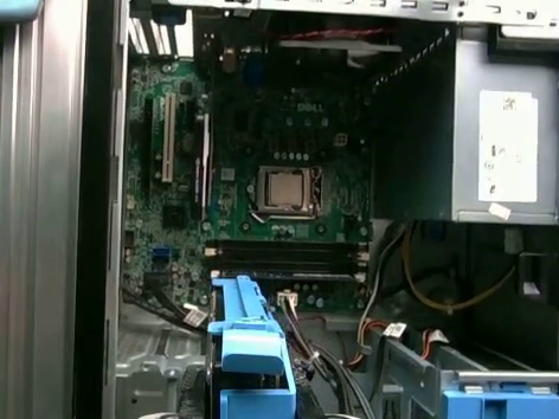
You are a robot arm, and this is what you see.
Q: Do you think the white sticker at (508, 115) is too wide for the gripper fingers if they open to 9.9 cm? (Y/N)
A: N
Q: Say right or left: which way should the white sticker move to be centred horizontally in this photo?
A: left
